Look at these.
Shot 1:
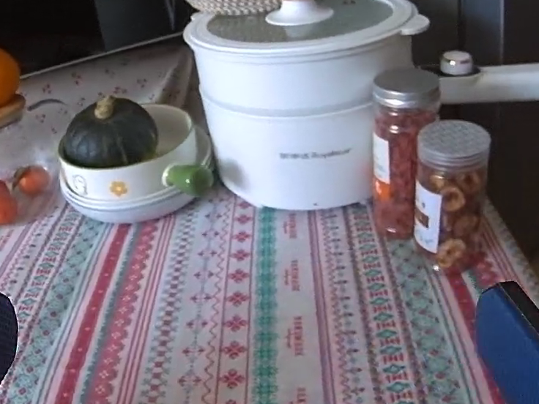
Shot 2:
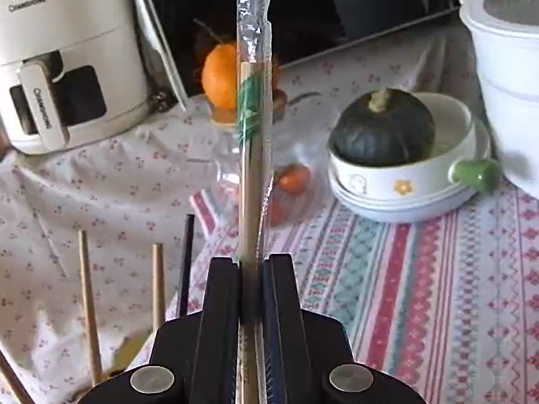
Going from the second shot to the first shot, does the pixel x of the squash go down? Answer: yes
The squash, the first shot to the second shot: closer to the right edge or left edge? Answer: right edge
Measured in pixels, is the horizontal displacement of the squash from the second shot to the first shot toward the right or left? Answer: left
